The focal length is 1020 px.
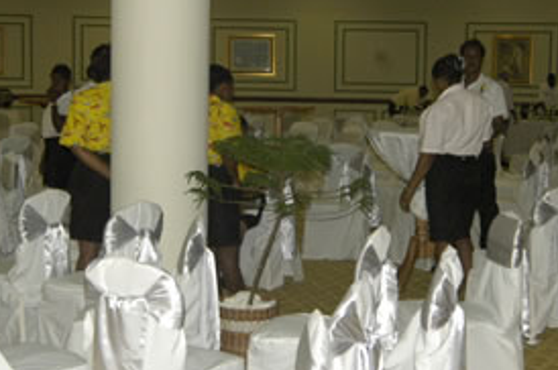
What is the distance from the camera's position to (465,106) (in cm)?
605

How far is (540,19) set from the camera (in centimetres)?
2037

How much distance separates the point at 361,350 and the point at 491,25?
60.2 ft

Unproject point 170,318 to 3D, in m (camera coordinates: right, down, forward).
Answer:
(-0.36, 0.44, 3.39)

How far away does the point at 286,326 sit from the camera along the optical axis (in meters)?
4.31

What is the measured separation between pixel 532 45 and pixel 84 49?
9.20 m

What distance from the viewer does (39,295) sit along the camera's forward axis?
5287 mm

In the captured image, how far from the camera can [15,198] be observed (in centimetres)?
779

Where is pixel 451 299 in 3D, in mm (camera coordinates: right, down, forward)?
(634, 423, 3743)

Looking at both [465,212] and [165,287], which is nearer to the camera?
[165,287]

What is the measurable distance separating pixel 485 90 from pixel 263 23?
559 inches

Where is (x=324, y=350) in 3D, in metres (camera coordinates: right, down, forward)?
(0.12, 0.44, 2.72)

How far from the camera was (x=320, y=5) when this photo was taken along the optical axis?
21525 mm

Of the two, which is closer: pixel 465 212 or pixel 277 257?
pixel 465 212

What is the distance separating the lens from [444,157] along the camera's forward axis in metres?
6.12

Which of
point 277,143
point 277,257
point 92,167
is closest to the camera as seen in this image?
point 277,143

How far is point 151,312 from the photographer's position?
3408mm

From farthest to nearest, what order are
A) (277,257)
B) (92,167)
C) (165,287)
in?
(277,257)
(92,167)
(165,287)

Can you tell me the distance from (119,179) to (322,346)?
3.17 metres

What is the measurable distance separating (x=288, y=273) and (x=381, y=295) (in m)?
4.15

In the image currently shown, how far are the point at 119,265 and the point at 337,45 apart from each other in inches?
728

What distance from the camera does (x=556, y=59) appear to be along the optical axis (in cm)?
2033

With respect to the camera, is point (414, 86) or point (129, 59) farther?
point (414, 86)
